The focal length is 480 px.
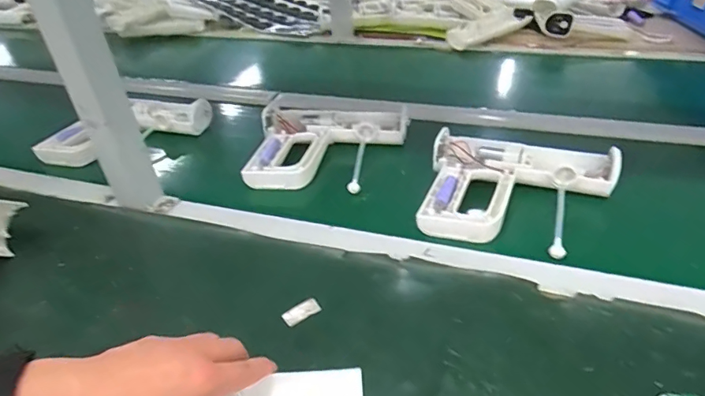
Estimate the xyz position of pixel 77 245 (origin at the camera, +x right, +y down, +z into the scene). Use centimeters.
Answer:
(-31.4, 5.5, 54.6)

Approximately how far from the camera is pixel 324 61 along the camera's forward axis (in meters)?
1.21

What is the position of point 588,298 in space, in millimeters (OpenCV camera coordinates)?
(213, 91, 429)

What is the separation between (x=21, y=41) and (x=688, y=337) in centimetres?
174.5

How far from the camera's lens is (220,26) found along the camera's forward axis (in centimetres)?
141.7

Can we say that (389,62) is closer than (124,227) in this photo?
No

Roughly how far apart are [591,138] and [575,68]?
1.184ft

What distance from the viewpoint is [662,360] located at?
1.259ft

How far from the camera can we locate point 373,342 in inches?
16.51

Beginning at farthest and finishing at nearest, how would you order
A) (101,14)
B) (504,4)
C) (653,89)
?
(101,14) > (504,4) > (653,89)

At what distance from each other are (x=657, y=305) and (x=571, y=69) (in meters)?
0.76

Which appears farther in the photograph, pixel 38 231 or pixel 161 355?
pixel 38 231

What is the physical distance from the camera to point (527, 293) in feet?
1.44

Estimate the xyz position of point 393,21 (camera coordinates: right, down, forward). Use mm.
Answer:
(100, -434, 1174)

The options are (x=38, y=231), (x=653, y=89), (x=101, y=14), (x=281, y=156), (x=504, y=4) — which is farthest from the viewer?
(x=101, y=14)

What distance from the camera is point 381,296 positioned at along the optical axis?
45.7cm

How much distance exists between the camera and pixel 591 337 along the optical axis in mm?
403

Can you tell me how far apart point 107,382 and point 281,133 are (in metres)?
0.48

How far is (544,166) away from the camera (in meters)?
0.59

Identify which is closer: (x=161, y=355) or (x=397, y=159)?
(x=161, y=355)

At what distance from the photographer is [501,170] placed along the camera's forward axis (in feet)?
1.94

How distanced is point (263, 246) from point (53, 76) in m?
0.69

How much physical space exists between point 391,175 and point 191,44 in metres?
0.90
